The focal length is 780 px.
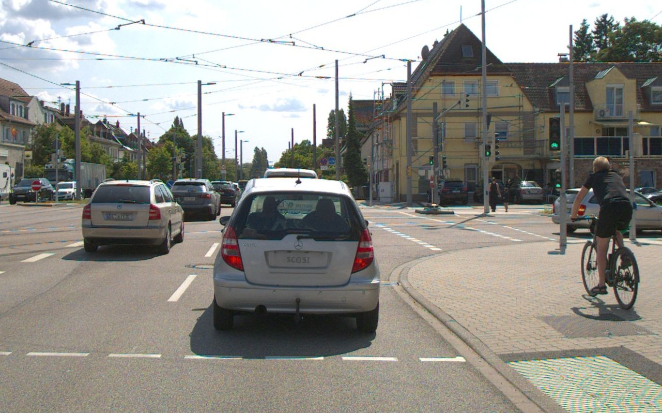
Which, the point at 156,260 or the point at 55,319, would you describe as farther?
the point at 156,260

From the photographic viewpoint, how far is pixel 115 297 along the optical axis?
10302 millimetres

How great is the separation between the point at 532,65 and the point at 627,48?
18.6 metres

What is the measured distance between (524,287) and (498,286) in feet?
1.52

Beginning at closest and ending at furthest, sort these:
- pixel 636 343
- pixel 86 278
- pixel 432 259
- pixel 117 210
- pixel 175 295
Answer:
pixel 636 343
pixel 175 295
pixel 86 278
pixel 117 210
pixel 432 259

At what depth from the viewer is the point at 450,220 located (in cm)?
3022

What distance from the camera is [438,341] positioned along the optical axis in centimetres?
796

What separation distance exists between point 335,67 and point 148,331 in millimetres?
55852

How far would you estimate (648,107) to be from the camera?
191ft

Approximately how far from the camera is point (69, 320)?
8572 mm

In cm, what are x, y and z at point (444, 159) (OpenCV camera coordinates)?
(826, -325, 5741)

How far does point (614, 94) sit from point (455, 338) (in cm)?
5405

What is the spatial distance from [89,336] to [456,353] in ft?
11.7

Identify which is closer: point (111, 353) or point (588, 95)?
point (111, 353)

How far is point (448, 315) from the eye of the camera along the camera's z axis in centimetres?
942

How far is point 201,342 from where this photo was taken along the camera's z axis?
7651 millimetres

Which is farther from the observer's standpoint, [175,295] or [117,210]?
[117,210]

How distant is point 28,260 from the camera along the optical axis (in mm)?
14331

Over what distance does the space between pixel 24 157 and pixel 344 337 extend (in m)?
75.6

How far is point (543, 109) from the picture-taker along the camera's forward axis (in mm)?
57450

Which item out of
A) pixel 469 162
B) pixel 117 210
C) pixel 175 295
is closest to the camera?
pixel 175 295

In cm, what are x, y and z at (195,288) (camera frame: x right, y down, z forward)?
(-196, 114, 1131)

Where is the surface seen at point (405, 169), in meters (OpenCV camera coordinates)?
(5.40, -2.54, 57.33)
